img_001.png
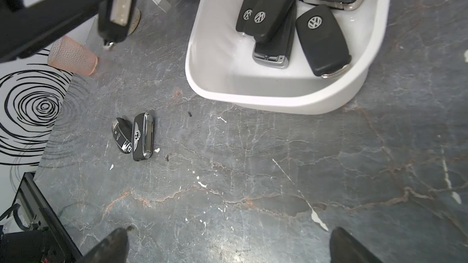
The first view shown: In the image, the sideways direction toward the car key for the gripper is right.
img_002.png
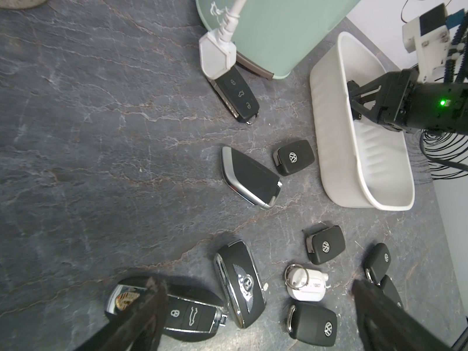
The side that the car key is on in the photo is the right.
